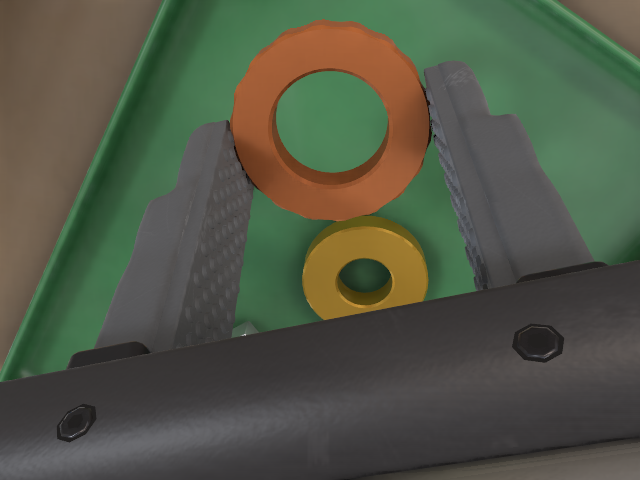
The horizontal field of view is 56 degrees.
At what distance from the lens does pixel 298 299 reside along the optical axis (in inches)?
10.14

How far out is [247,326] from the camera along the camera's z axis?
0.260 metres

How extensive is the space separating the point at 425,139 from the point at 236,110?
4.5 centimetres

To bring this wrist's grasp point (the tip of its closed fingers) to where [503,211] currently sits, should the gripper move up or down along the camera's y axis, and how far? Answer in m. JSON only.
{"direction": "down", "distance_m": 0.023}

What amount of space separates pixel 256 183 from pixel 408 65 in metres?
0.046

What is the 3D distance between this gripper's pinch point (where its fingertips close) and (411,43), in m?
0.073

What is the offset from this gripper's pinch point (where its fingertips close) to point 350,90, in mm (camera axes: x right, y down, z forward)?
(8, -25, 64)

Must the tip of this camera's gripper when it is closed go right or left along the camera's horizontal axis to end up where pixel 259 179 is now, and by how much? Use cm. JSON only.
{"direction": "left", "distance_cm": 1.8}

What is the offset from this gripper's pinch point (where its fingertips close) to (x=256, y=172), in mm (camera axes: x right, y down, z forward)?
(-19, 11, -2)

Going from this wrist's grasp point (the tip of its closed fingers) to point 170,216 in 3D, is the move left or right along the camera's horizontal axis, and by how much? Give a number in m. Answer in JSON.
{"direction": "left", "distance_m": 0.033}

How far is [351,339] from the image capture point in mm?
66

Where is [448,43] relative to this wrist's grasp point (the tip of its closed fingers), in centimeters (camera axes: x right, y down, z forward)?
(4.0, -3.9, 5.4)

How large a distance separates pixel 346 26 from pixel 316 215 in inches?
1.82

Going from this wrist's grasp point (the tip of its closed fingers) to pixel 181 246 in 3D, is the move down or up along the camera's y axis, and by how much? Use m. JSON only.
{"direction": "down", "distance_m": 0.029}

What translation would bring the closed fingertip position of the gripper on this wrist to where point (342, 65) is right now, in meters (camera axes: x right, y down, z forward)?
(0.002, -0.011, -0.015)

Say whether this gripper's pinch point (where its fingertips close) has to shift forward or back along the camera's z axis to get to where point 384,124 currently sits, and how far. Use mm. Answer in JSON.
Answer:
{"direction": "forward", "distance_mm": 69}

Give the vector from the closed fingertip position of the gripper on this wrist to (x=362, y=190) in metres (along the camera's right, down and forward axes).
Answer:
(0.007, 0.015, -0.001)

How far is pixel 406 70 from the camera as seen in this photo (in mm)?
135

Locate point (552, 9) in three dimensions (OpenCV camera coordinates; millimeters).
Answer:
(71, -70, 183)

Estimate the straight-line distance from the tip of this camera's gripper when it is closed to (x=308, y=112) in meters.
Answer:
0.071
